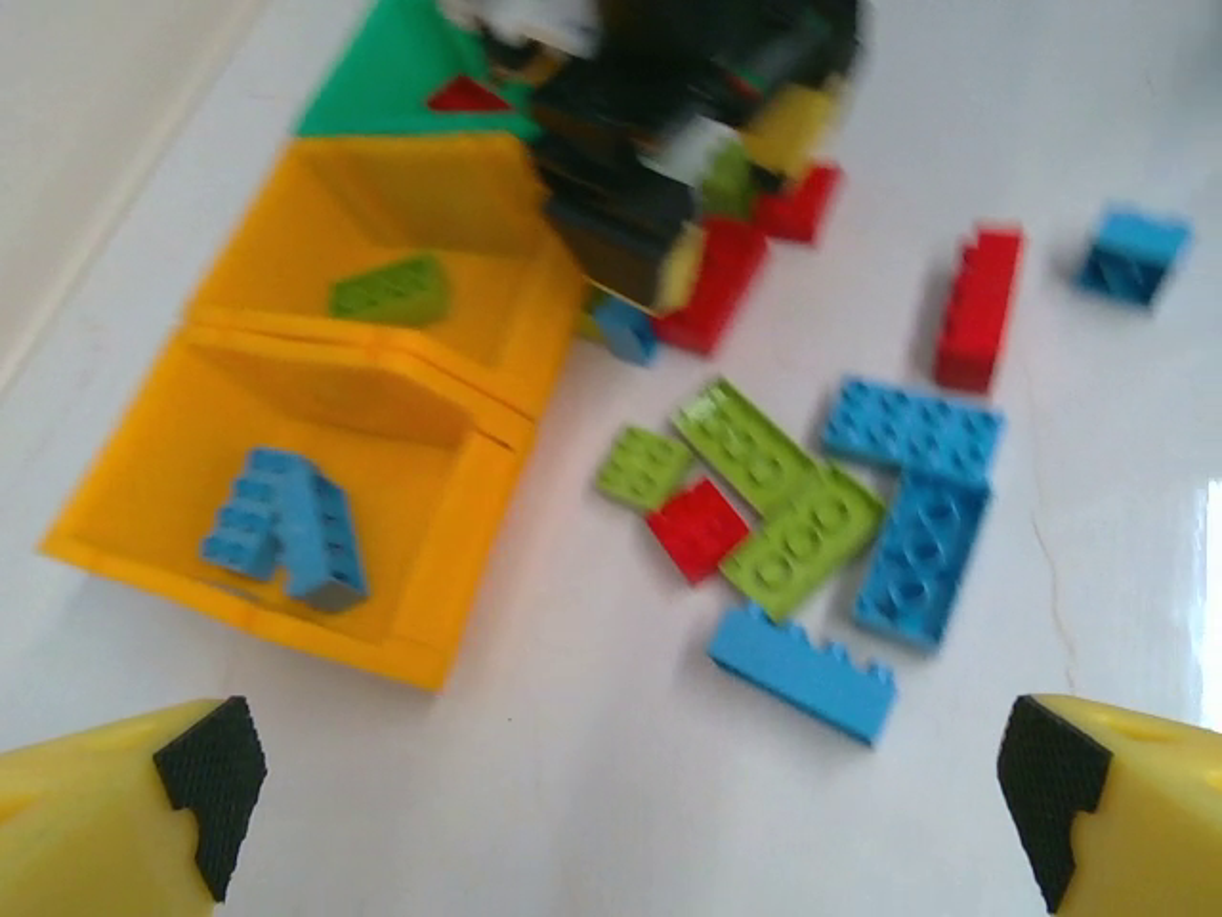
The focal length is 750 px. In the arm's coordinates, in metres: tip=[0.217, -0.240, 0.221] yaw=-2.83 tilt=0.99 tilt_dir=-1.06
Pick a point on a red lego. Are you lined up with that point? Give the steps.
Red lego: pixel (697, 526)
Where the gripper would land, going straight down: (790, 825)
Gap right in the picture ≈ -0.022 m
Gap up in the picture ≈ 0.108 m
Picture right, in the arm's axes = (cos(yaw), sin(yaw)) = (cos(-2.83), sin(-2.83)) = (-0.952, -0.307)
Picture up, in the arm's axes = (-sin(yaw), cos(yaw)) = (0.307, -0.952)
Move = gap right × picture right + gap up × picture up = -0.022 × (-0.952, -0.307) + 0.108 × (0.307, -0.952) = (0.054, -0.096) m
New position = tip + move = (0.217, -0.240) + (0.054, -0.096) = (0.271, -0.336) m
Length of the move = √(0.054² + (-0.096)²) = 0.110 m
Lined up (within 0.02 m)? 0.110 ≥ 0.02, so no
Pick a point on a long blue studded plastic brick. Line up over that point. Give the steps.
Long blue studded plastic brick: pixel (881, 425)
Where the gripper would land, going straight down: (790, 825)
Gap right in the picture ≈ 0.054 m
Gap up in the picture ≈ 0.140 m
Picture right, in the arm's axes = (cos(yaw), sin(yaw)) = (cos(-2.83), sin(-2.83)) = (-0.952, -0.307)
Picture up, in the arm's axes = (-sin(yaw), cos(yaw)) = (0.307, -0.952)
Move = gap right × picture right + gap up × picture up = 0.054 × (-0.952, -0.307) + 0.140 × (0.307, -0.952) = (-0.008, -0.150) m
New position = tip + move = (0.217, -0.240) + (-0.008, -0.150) = (0.209, -0.390) m
Length of the move = √((-0.008)² + (-0.150)²) = 0.150 m
Lined up already (within 0.02 m)? 0.150 ≥ 0.02, so no
